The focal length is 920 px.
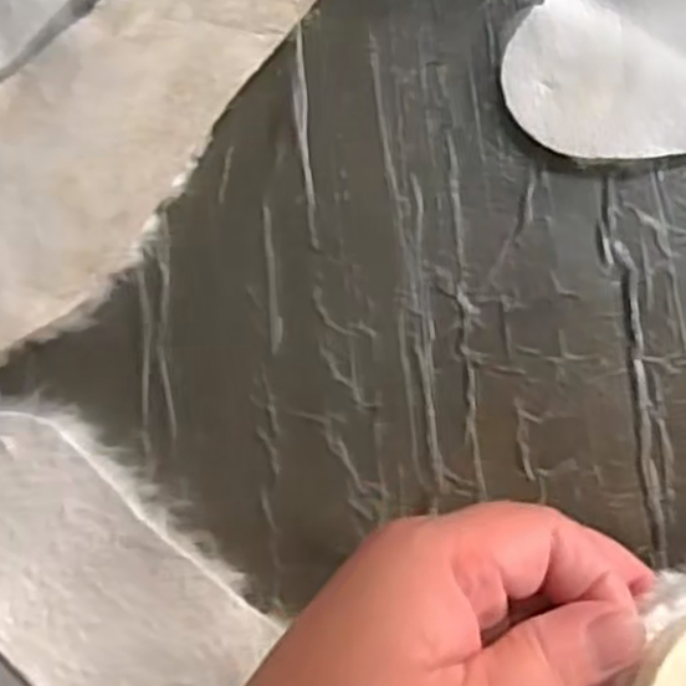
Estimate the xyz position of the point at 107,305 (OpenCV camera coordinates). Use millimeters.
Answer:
(-88, -16, 366)

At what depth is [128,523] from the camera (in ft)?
1.147

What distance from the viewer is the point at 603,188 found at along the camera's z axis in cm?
33.9

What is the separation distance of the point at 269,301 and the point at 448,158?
8.8cm

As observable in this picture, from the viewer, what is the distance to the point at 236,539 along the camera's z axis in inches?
14.05

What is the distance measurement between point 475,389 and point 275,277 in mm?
87

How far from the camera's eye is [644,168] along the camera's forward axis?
1.104 feet

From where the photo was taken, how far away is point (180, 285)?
367 millimetres

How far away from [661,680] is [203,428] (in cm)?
19.3

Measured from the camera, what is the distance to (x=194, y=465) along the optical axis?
14.30 inches

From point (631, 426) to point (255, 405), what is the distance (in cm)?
14.1

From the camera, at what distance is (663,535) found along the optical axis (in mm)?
335

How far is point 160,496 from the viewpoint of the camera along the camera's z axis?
1.173 feet

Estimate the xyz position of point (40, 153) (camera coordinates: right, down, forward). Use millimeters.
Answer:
(-112, -72, 358)

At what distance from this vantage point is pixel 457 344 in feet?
1.142

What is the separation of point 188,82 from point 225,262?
0.228ft

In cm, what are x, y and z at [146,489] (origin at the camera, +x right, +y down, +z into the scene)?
(-7.0, 5.1, 35.8)

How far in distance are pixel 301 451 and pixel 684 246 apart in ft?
0.535
